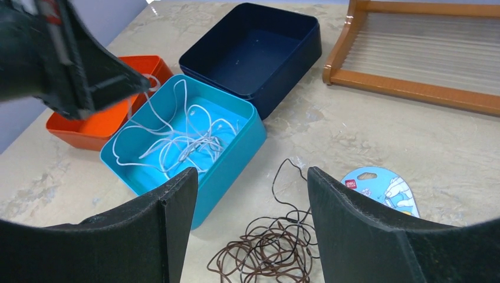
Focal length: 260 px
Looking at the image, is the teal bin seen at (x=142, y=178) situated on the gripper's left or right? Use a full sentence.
The lateral correction needed for the teal bin seen at (x=142, y=178) is to the left.

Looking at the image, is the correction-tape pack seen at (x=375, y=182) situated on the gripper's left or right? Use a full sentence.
The lateral correction needed for the correction-tape pack seen at (x=375, y=182) is to the right.

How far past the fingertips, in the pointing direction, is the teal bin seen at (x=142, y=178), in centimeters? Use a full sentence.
Depth-wise, along the approach, the teal bin seen at (x=142, y=178) lies in front of the fingers by 12.9 centimeters.

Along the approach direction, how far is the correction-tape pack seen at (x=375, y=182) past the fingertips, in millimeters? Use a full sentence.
The remaining forward travel before the fingers are even with the correction-tape pack seen at (x=375, y=182) is 71 millimeters.

